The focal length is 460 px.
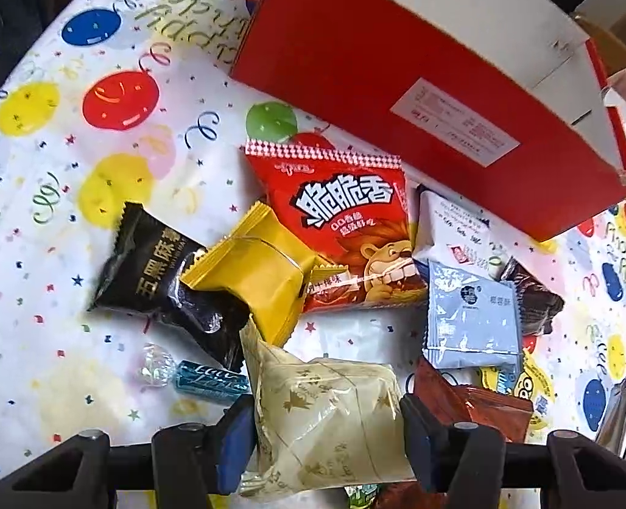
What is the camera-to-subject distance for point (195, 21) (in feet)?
0.959

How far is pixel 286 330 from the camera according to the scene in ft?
0.649

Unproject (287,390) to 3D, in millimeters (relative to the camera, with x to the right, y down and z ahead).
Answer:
(-8, 41, 135)

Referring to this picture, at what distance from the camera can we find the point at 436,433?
0.107 m

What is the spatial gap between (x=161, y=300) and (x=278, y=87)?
0.164 meters

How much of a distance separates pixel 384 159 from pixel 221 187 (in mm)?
107

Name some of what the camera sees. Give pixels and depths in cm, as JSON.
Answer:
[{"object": "pale blue packet", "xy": [474, 317], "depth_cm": 25.2}, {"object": "yellow packet", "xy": [254, 274], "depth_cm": 19.0}, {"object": "black packet", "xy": [157, 268], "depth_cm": 19.5}, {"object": "small wrapped candy", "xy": [193, 375], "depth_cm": 20.2}, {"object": "red lion packet", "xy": [352, 232], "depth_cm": 24.1}]

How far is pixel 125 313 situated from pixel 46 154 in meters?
0.103

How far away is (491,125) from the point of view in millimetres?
261

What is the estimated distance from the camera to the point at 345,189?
0.256 meters

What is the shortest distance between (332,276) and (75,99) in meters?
0.186

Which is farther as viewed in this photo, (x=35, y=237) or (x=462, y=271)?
(x=462, y=271)

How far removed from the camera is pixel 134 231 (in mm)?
202

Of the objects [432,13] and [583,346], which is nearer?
[583,346]

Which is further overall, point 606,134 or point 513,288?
point 606,134

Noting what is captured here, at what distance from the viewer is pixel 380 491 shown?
0.202m

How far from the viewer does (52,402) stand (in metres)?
0.174

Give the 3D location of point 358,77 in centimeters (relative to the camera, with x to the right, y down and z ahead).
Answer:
(2.6, -10.8, 26.0)
